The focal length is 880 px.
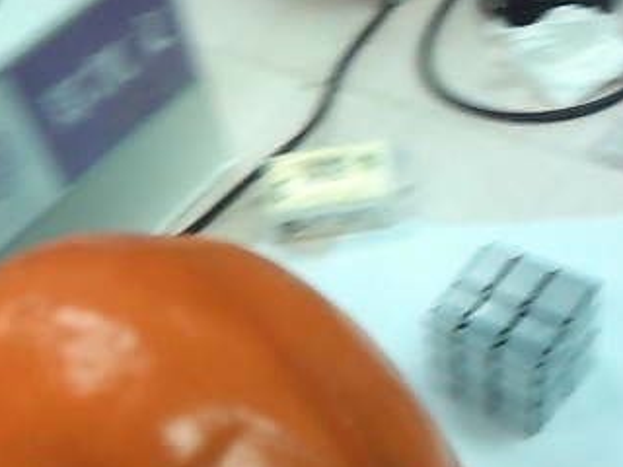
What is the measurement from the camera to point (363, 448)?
0.08 metres

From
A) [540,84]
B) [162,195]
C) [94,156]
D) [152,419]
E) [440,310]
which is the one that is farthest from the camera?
[540,84]

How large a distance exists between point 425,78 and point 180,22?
0.20 m

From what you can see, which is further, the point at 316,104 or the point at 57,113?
the point at 316,104

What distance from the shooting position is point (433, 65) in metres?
0.66

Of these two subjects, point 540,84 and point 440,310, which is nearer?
point 440,310

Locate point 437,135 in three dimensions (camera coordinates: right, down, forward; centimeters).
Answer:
(8.2, -6.4, 60.2)

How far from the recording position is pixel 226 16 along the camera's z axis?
75.2 centimetres

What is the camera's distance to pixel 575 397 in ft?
1.47

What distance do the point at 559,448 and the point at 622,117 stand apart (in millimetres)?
240

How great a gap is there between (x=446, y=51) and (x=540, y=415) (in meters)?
0.32

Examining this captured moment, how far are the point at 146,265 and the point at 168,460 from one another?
22mm

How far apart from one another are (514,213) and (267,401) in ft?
1.59

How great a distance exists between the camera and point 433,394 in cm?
45.9

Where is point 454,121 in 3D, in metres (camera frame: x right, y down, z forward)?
(0.094, -0.074, 0.609)

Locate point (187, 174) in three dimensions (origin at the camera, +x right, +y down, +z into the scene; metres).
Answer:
(-0.081, -0.039, 0.577)

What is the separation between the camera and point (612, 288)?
1.608ft

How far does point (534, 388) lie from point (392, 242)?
156 millimetres

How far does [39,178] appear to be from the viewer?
473 millimetres

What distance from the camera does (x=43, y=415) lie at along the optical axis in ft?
0.23

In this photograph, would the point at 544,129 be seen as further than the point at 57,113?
Yes

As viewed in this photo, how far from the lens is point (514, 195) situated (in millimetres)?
552

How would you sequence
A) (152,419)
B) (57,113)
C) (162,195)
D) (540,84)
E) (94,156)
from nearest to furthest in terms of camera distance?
(152,419)
(57,113)
(94,156)
(162,195)
(540,84)
